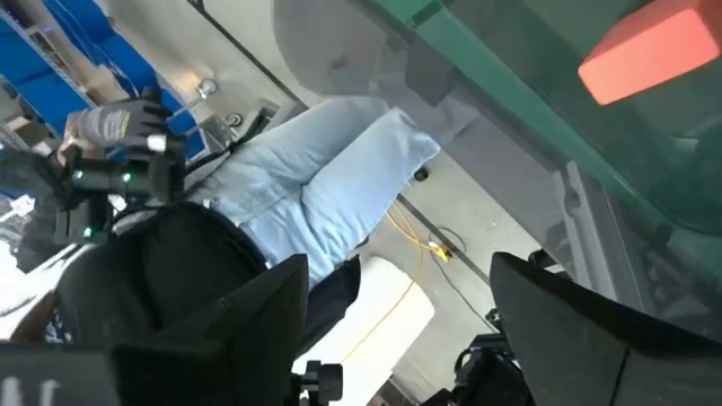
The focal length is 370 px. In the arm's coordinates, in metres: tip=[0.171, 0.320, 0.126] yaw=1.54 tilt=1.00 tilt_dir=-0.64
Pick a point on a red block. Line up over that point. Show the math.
Red block: at (666, 40)
Where the gripper would land: (576, 62)
Gap right in the picture ≈ 0.019 m
Gap up in the picture ≈ 0.040 m
Picture right, in the arm's axes = (cos(yaw), sin(yaw)) = (cos(1.54), sin(1.54)) = (0.031, 1.000)
Picture up, in the arm's axes = (-sin(yaw), cos(yaw)) = (-1.000, 0.031)
Move = gap right × picture right + gap up × picture up = 0.019 × (0.031, 1.000) + 0.040 × (-1.000, 0.031) = (-0.039, 0.020) m
New position = tip + move = (0.171, 0.320) + (-0.039, 0.020) = (0.132, 0.340) m
Length of the move = √((-0.039)² + 0.020²) = 0.044 m
Lined up already (within 0.02 m)? 0.044 ≥ 0.02, so no
